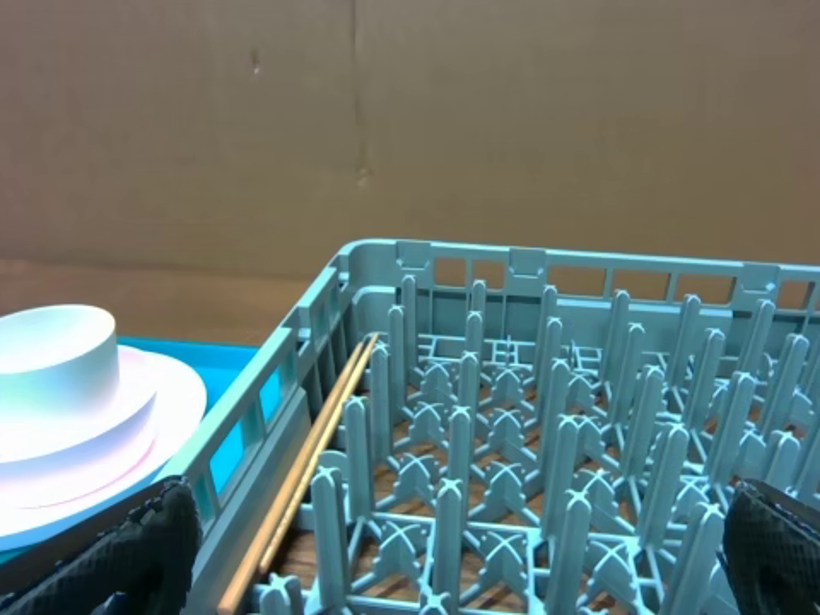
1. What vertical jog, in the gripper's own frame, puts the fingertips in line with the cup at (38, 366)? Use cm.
7.8 cm down
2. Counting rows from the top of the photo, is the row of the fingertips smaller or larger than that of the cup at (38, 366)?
Larger
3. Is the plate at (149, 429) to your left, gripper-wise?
Yes
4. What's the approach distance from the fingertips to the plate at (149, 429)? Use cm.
20.2 cm
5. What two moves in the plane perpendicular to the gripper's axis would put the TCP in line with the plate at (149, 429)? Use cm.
19.1 cm to the left, 13.8 cm down
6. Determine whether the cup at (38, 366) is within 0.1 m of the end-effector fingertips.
No
